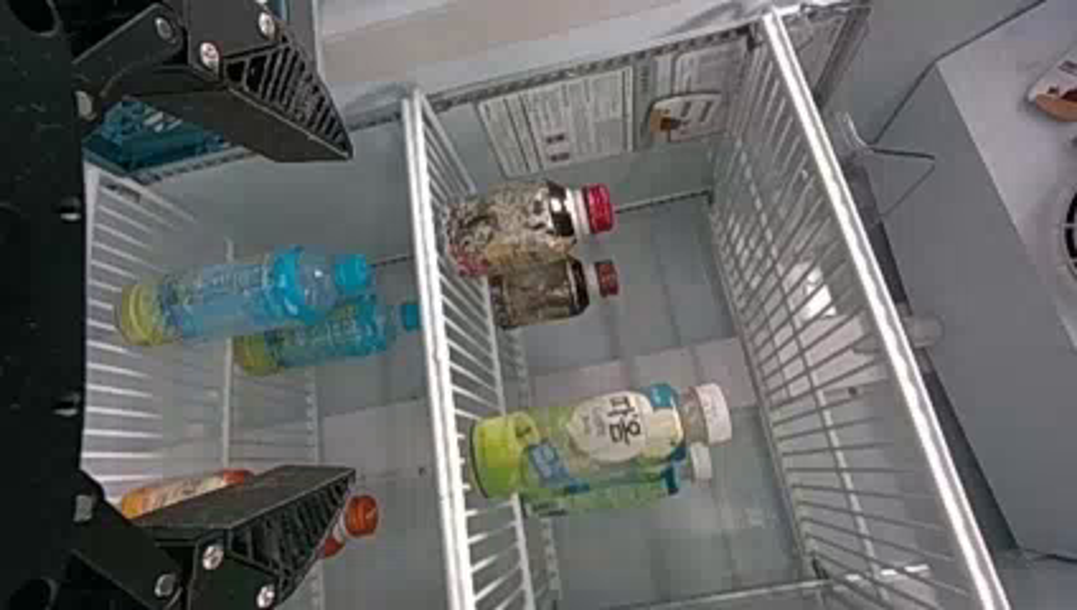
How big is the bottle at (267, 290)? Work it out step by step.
Real size ~ 20.2 cm
Edge pixels: (119, 317), (369, 272)
Apparent size = sqrt((369 - 119)**2 + (317 - 272)**2) = 254 px
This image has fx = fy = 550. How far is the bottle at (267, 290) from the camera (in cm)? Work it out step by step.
Distance = focal length * real size / apparent size = 550 * 20.2 / 254 = 43.7 cm
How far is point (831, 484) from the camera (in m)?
0.535
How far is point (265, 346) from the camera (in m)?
0.576
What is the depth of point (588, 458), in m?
0.375
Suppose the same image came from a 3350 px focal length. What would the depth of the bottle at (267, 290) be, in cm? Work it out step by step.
Distance = focal length * real size / apparent size = 3350 * 20.2 / 254 = 266.4 cm
